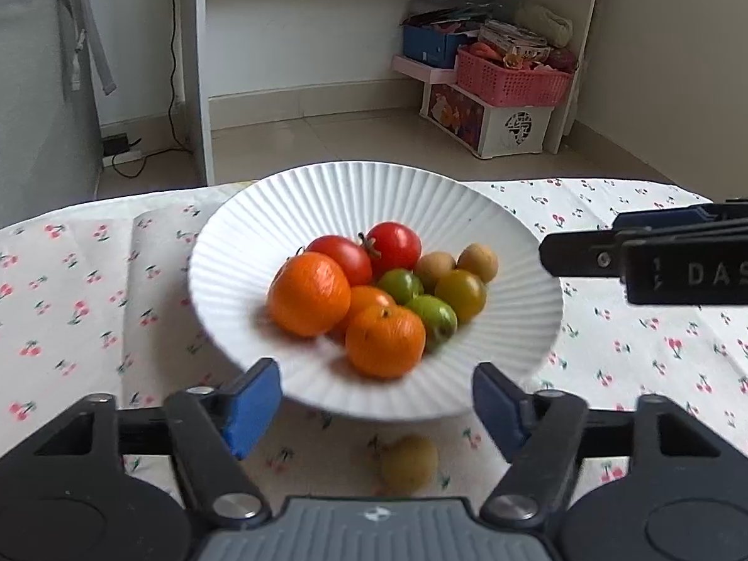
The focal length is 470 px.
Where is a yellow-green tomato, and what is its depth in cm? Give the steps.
Position in the image: (462, 295)
Edge pixels: (447, 274), (478, 313)
Apparent size = √((478 − 447)² + (313 − 274)²) = 50 px
Physical size ≈ 2.8 cm
Depth = focal length × physical size / apparent size = 470 × 2.8 / 50 = 26.3 cm
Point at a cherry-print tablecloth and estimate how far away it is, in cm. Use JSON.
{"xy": [26, 311], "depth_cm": 24.8}
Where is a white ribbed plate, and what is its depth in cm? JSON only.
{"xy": [240, 235], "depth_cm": 27.5}
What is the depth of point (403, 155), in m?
1.191
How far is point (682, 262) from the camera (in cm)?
11.6
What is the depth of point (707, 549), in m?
0.042
